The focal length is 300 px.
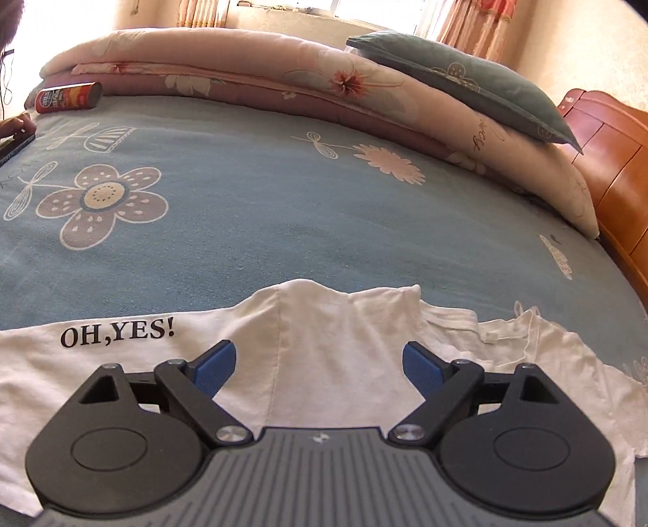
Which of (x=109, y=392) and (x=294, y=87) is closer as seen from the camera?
(x=109, y=392)

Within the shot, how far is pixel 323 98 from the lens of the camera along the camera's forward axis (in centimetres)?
60.6

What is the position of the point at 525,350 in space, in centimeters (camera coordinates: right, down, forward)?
(21.9, 8.3, 26.1)

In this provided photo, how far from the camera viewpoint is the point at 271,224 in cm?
30.3

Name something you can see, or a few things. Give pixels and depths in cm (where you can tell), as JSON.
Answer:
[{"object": "wooden headboard", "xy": [607, 170]}, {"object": "grey-blue pillow", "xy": [465, 81], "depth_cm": 61.3}, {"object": "rolled floral quilt", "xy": [283, 93], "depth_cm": 60.4}, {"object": "red snack can", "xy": [67, 97]}]

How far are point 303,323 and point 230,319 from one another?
4.9 cm

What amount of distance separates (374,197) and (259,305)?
0.273 meters

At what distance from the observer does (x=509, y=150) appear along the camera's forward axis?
2.001ft

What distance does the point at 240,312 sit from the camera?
0.649ft

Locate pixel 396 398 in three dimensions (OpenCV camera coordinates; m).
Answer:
(0.054, 0.089, 0.198)

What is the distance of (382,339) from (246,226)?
0.553ft

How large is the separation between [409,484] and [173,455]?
47mm

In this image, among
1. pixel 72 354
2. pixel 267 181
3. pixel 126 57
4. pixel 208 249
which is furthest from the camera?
pixel 126 57

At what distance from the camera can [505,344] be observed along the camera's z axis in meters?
0.259

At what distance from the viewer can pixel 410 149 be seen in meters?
0.659

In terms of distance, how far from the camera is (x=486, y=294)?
0.320m

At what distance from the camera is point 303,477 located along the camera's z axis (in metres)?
0.048

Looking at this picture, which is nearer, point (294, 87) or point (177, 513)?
point (177, 513)
